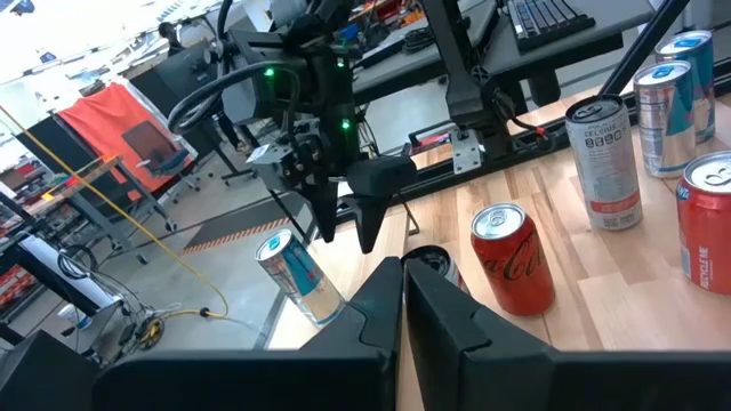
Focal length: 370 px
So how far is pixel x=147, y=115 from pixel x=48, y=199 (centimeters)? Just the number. 194.8
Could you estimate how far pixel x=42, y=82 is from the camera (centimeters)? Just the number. 440.3
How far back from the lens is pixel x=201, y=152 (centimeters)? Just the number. 535.0
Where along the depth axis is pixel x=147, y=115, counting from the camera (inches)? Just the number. 193.9
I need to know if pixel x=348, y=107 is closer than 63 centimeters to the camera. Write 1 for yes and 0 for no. 1
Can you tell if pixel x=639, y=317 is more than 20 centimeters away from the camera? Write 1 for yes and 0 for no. 1
